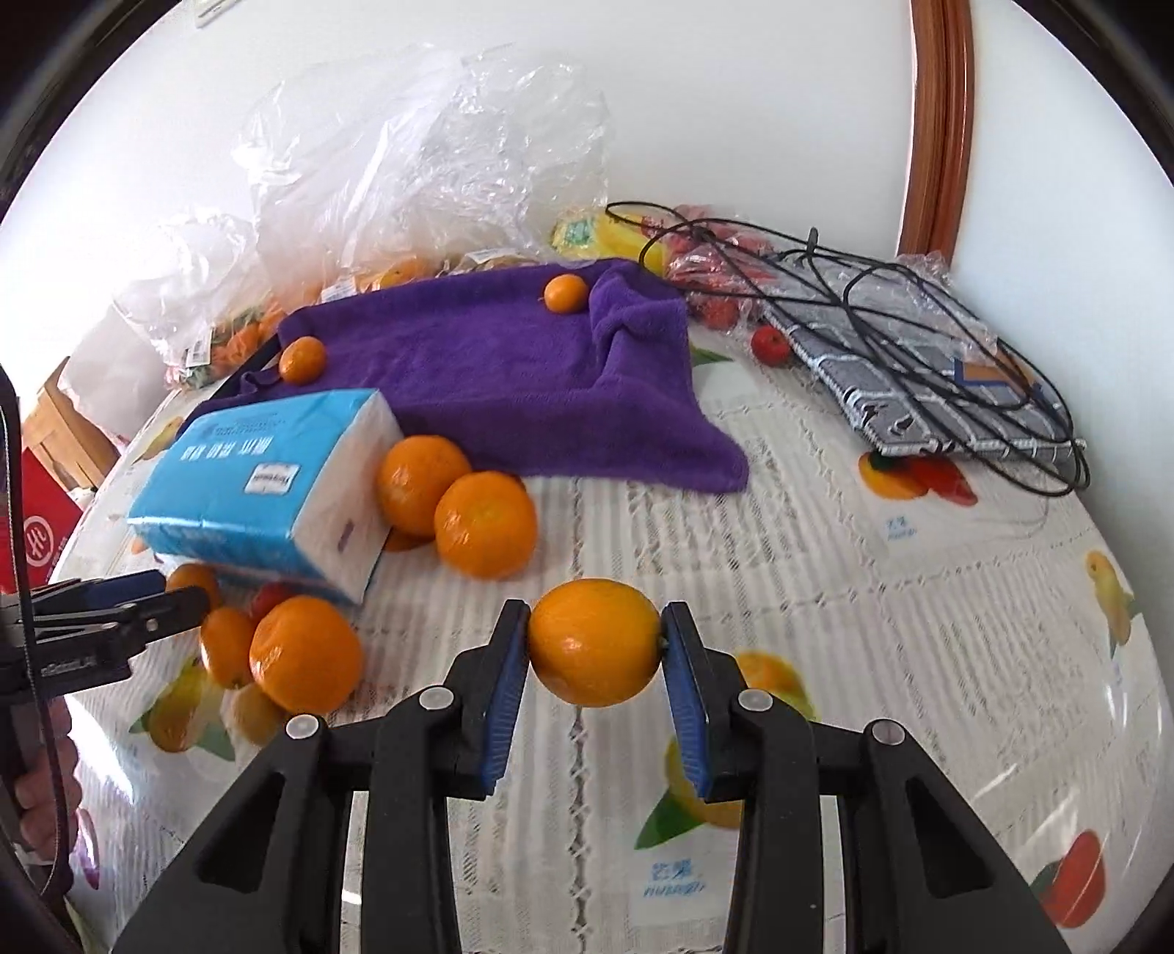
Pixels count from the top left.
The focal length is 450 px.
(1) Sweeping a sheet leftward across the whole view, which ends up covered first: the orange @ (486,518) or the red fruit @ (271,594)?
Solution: the orange
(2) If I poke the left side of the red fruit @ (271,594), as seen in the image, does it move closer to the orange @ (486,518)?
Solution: yes
